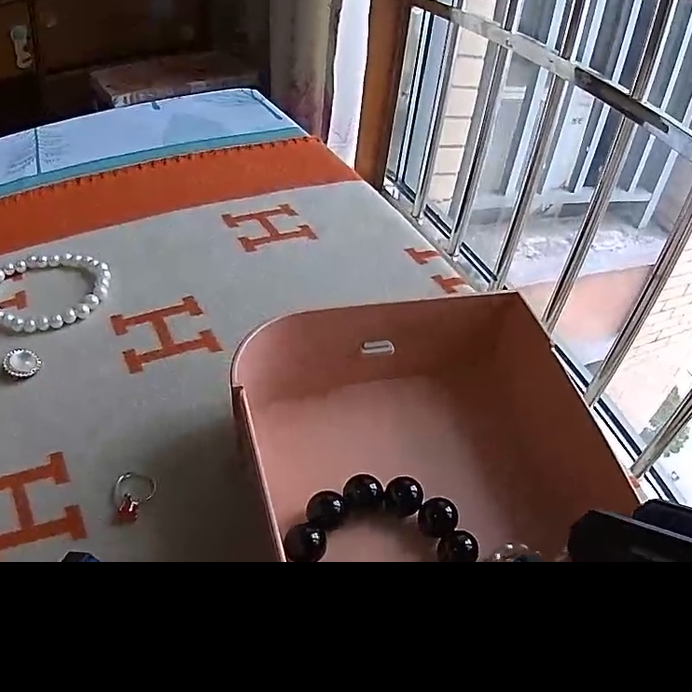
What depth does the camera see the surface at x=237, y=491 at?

~21.1 cm.

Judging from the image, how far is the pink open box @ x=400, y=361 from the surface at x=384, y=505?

~6.9 cm.

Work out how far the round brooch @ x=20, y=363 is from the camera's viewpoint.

~24.4 cm.

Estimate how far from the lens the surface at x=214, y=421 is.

~23.7 cm.

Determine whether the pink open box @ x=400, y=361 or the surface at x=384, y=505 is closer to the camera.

The surface at x=384, y=505.

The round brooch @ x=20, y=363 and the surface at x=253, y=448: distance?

~14.8 cm.

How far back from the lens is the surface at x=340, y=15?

~68.6 cm.

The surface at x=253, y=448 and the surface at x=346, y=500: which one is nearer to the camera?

The surface at x=253, y=448.

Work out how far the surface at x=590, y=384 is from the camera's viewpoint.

~69.9 cm.

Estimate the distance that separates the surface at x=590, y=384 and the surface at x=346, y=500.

~59.5 cm.

